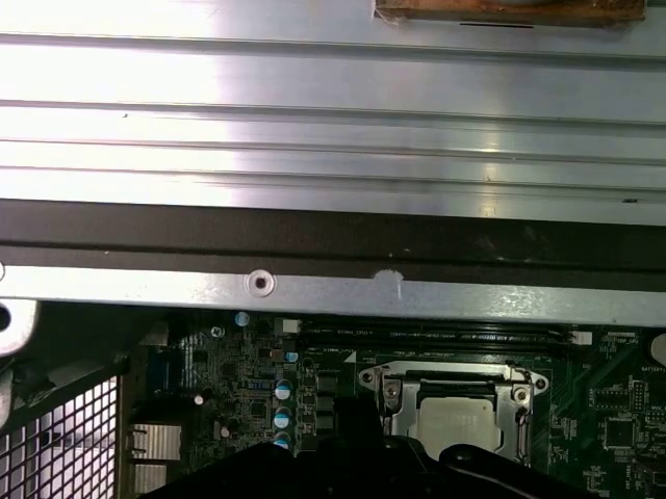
Of the two, the spot at (201, 462) and the spot at (256, 238), the farther is the spot at (201, 462).
Of the two, the spot at (635, 446) and the spot at (221, 226), the farther is the spot at (635, 446).
Of the two, the spot at (357, 163) and the spot at (193, 440), the farther is the spot at (357, 163).
Of the two, the spot at (483, 209) and the cpu seen at (458, 421), the farther is the spot at (483, 209).
